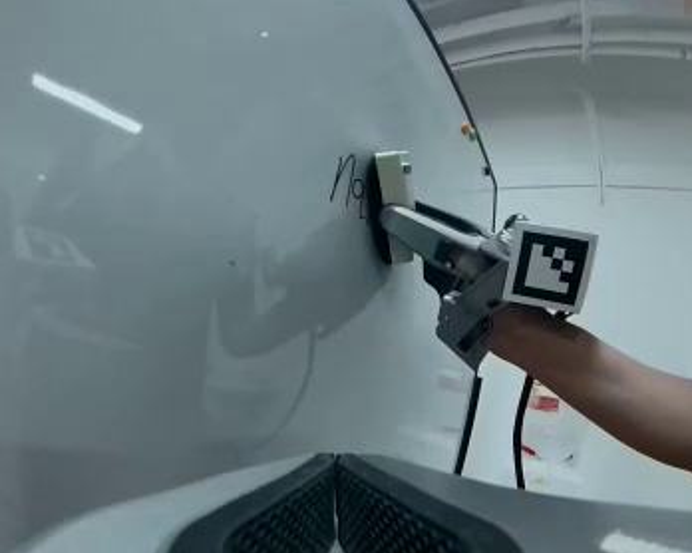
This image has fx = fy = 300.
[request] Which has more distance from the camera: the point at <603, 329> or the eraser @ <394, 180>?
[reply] The point at <603, 329> is further away.
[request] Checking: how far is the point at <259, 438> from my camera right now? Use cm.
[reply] It's roughly 19.9 centimeters from the lens.
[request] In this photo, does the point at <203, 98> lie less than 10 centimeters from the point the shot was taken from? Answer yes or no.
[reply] No.
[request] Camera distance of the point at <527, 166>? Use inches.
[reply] Roughly 61.9 inches.
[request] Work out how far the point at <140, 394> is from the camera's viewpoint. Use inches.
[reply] The depth is 5.3 inches.
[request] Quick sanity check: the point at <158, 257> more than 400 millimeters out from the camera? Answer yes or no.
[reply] No.
